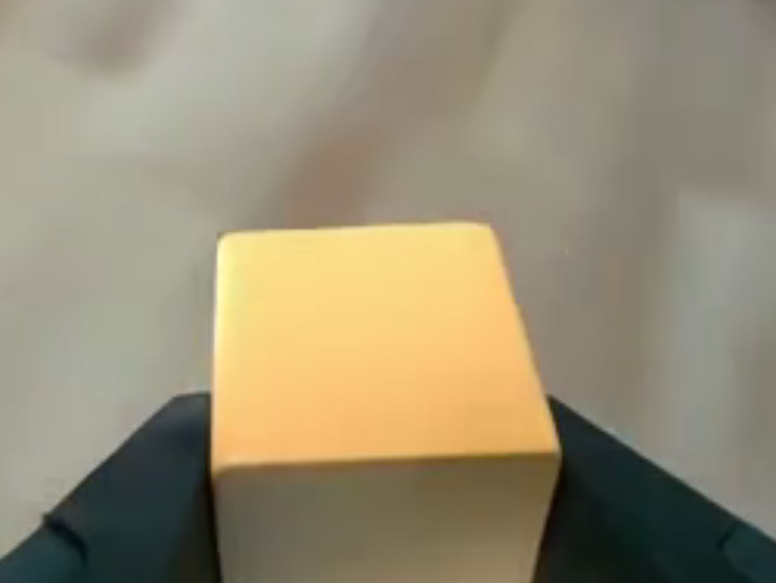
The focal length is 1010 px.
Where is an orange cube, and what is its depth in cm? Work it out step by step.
Location: (386, 454)
Edge pixels: (211, 437), (552, 423)
Span in pixels = √((552 − 211)² + (437 − 423)²) = 341 px
True span ≈ 3.0 cm
Distance = focal length × true span / span in pixels = 1010 × 3.0 / 341 = 8.9 cm
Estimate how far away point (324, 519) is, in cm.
9.0
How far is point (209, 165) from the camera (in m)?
0.332
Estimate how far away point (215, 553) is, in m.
0.093
